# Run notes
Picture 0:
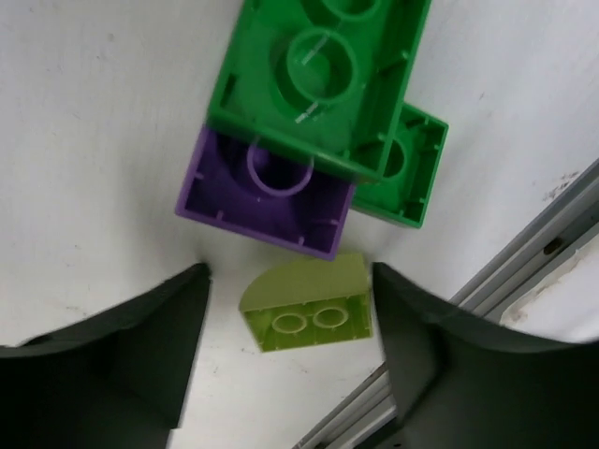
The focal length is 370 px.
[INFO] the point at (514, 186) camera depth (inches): 5.1
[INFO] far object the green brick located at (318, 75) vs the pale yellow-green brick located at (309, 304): pale yellow-green brick
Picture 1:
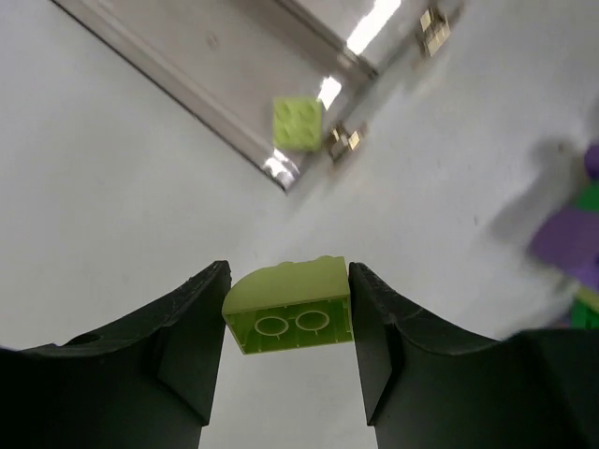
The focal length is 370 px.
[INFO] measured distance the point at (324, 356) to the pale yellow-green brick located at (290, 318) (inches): 6.7
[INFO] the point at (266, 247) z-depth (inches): 11.1
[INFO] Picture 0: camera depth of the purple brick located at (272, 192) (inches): 2.7
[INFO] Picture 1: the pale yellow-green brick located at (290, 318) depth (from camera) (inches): 5.5
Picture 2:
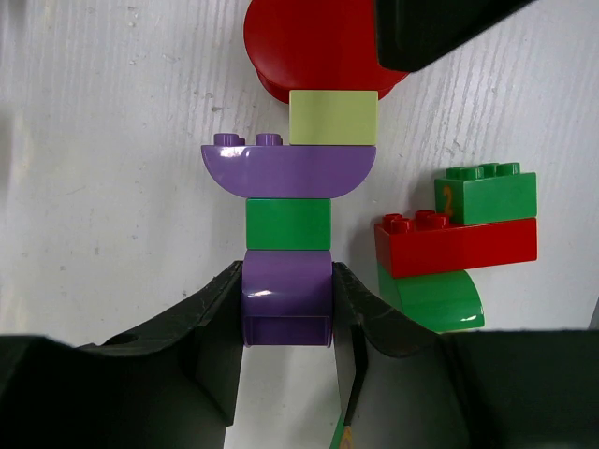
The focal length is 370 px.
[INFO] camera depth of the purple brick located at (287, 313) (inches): 5.0
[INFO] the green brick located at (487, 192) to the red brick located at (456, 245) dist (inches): 1.0
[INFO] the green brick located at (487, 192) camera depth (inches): 6.0
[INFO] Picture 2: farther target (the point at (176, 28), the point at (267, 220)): point at (176, 28)
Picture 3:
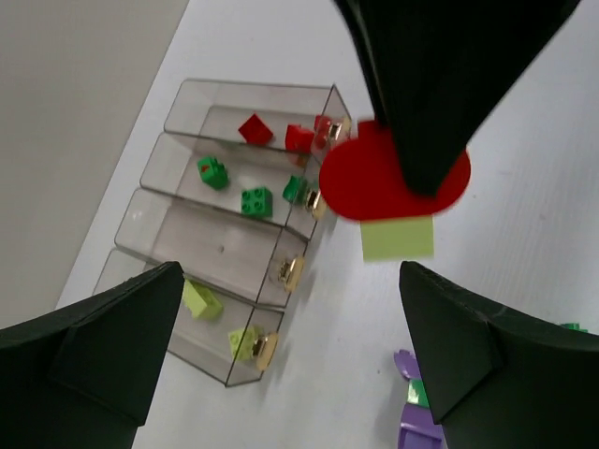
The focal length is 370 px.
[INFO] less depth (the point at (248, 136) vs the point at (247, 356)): point at (247, 356)
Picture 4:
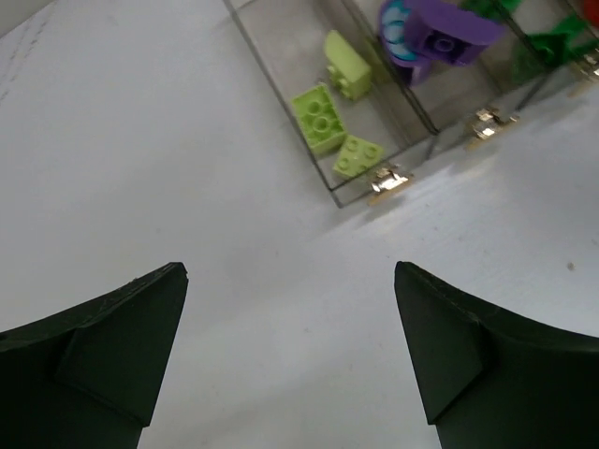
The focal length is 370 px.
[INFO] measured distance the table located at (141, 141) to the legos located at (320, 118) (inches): 7.2
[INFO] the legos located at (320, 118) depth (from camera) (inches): 11.7
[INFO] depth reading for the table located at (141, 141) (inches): 14.0
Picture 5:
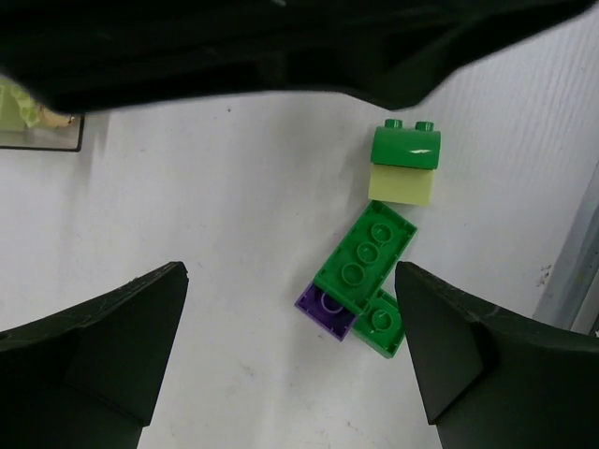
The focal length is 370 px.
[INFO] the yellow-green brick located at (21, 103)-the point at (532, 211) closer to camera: point at (532, 211)
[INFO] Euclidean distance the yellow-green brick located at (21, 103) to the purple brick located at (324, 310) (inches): 10.2
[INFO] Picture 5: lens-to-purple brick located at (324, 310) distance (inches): 7.8
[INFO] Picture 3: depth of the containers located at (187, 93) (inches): 19.3
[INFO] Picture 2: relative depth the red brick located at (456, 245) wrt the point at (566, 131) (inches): -0.9
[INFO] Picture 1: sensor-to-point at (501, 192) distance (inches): 9.9
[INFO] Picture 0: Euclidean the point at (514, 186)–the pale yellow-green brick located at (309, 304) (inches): 3.4
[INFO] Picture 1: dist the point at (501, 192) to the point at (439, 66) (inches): 3.8
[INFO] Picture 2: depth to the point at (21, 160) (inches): 6.9
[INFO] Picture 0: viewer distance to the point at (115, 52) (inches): 3.7
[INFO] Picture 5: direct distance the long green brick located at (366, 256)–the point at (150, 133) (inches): 6.9
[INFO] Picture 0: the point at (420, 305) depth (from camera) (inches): 3.8
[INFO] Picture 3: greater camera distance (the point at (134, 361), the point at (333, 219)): point at (333, 219)
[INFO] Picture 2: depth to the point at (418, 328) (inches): 3.1
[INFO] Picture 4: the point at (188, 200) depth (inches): 13.3
